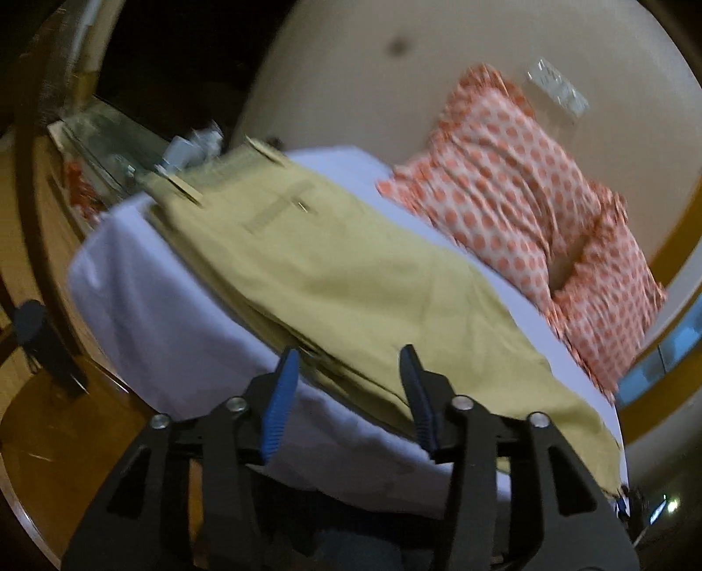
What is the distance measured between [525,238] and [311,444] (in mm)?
556

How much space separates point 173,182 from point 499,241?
0.520m

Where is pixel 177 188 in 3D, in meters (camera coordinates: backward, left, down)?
(-0.175, 0.140, -0.080)

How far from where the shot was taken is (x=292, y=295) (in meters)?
0.164

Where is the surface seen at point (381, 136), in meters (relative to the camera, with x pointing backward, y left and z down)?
(-0.603, -0.083, -0.381)

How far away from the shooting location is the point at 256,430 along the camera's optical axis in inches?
2.61

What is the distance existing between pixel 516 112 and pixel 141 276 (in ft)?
2.327

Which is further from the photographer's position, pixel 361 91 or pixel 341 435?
pixel 361 91

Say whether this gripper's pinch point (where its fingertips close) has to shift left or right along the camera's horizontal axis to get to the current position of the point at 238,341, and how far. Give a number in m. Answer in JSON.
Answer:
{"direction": "left", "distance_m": 0.067}

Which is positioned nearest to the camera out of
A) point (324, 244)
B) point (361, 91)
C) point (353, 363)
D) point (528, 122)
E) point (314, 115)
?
point (353, 363)

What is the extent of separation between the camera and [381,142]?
610 mm

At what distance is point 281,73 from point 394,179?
501mm

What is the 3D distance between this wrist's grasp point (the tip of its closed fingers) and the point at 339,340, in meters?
0.027

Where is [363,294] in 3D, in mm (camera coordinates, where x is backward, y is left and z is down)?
(-203, -11, 6)

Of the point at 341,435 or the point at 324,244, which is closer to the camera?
the point at 341,435

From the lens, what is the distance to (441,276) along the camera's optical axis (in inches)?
11.03

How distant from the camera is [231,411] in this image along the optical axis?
6.9 cm

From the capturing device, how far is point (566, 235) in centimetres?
49.1

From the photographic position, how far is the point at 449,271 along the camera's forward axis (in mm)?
300

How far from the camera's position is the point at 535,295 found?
0.481 m

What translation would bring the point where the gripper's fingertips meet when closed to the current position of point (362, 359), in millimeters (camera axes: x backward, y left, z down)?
(-24, -8, 8)

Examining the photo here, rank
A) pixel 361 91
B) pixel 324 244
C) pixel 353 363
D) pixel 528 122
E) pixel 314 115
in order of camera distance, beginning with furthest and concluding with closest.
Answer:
pixel 314 115 > pixel 361 91 > pixel 528 122 > pixel 324 244 > pixel 353 363

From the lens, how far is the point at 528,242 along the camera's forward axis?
481mm

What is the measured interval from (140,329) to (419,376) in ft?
0.667

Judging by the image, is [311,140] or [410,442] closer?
[410,442]

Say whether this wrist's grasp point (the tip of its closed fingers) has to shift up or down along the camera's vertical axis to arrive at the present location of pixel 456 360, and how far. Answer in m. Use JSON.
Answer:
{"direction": "down", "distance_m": 0.029}

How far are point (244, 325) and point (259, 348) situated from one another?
1.8 centimetres
